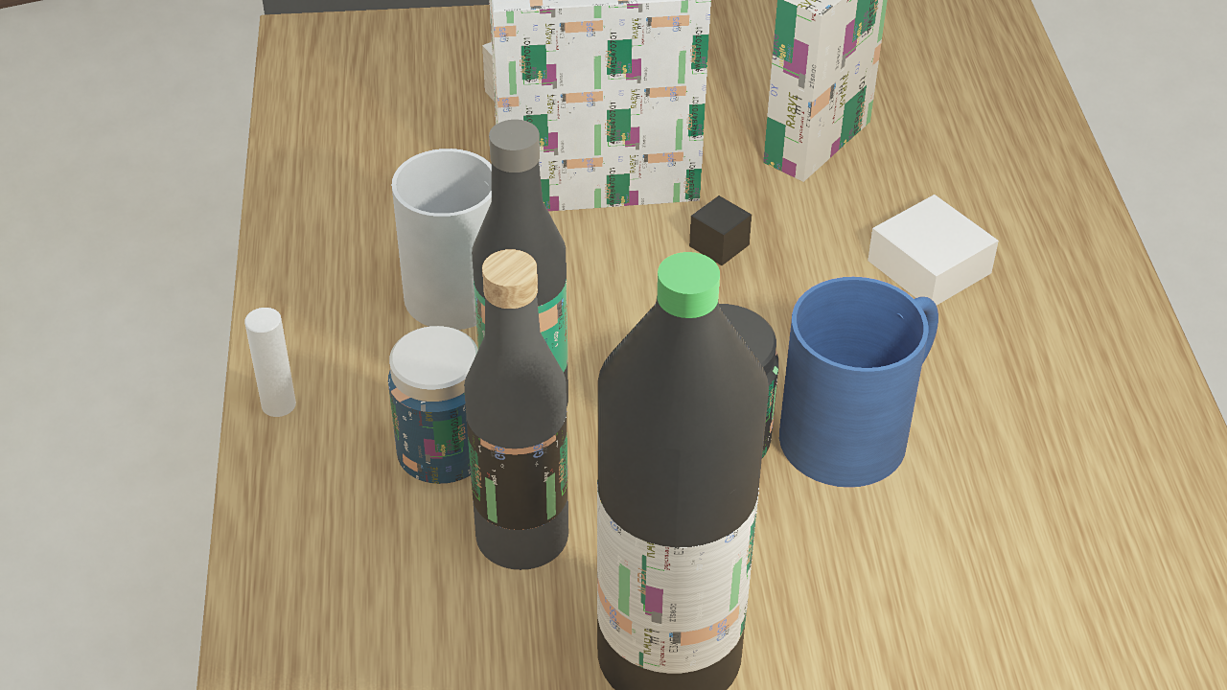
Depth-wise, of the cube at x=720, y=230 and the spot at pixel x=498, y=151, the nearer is the spot at pixel x=498, y=151.
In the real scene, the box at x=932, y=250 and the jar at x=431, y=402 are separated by 1.3 ft, point to point.
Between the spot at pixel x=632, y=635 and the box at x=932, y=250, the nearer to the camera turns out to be the spot at pixel x=632, y=635.
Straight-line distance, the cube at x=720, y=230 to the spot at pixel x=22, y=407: 4.2 ft.
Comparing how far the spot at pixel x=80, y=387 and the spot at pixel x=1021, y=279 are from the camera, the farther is the spot at pixel x=80, y=387.
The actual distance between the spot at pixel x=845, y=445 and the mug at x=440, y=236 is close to 1.0 ft.
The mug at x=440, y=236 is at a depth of 3.9 ft.
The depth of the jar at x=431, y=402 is 3.6 ft.
